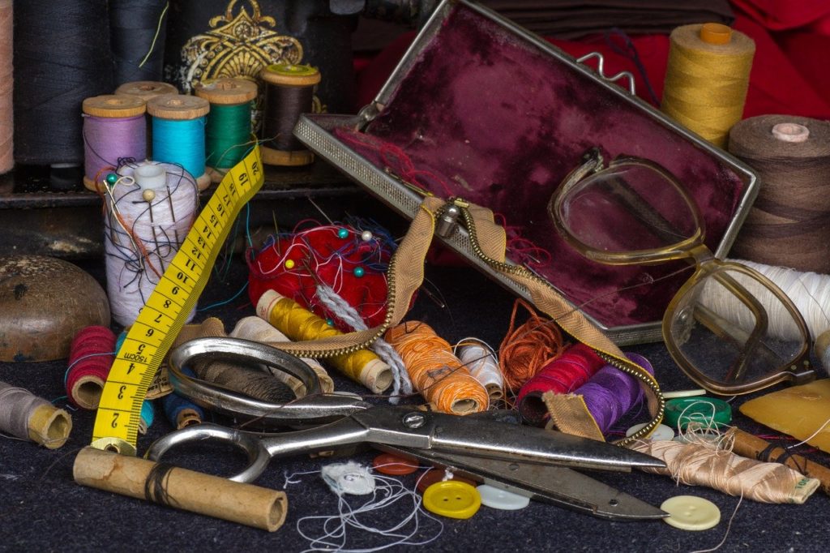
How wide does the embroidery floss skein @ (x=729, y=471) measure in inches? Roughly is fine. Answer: ~1 inch
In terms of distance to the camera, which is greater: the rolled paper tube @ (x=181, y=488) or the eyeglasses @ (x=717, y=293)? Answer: the eyeglasses
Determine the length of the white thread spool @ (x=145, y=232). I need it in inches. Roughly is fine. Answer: ~3 inches
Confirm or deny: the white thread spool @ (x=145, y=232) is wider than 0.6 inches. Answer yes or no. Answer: yes
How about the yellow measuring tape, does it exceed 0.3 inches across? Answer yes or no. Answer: yes
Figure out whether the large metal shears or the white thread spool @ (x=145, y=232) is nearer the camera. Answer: the large metal shears
